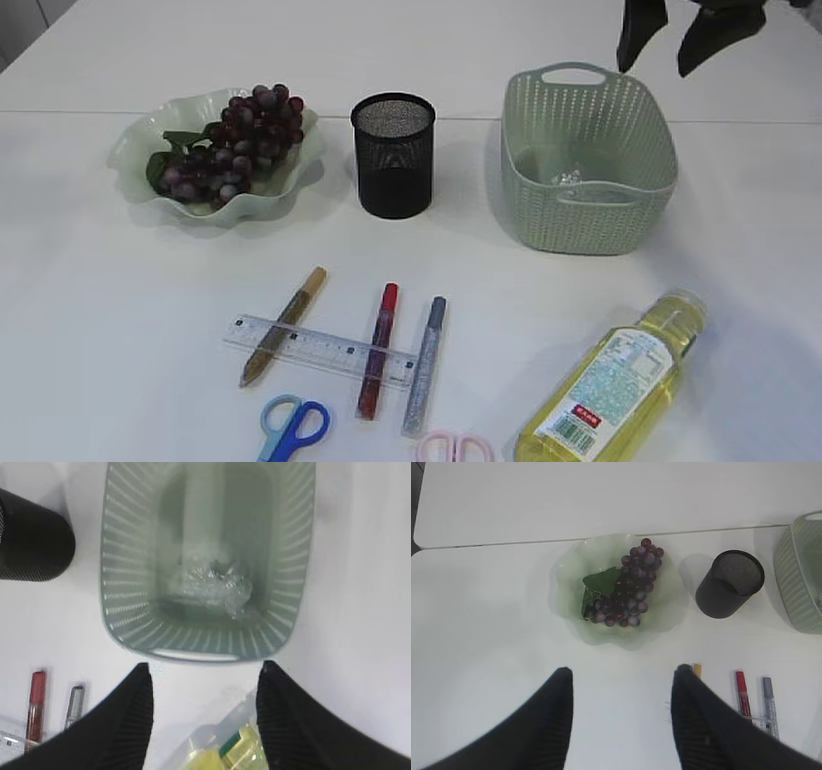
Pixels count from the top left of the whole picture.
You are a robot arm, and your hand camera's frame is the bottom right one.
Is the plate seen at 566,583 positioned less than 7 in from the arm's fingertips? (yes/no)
no
